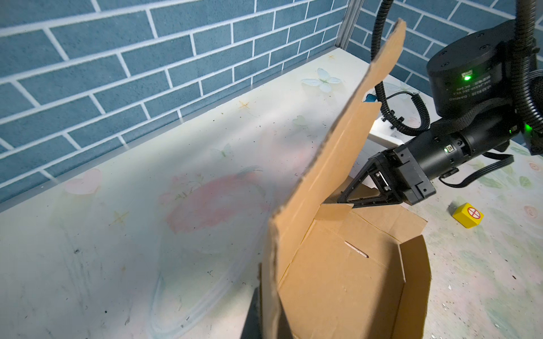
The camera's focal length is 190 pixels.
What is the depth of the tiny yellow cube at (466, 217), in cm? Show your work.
True span ≈ 3.6 cm
Edges: (461, 224), (474, 207)
Span in pixels = √((474 − 461)² + (224 − 207)²) = 21 px
Distance from the camera = focal length × true span / span in pixels = 190 × 3.6 / 21 = 32.6 cm
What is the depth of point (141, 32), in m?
0.30
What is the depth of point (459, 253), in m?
0.31
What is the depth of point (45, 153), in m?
0.31
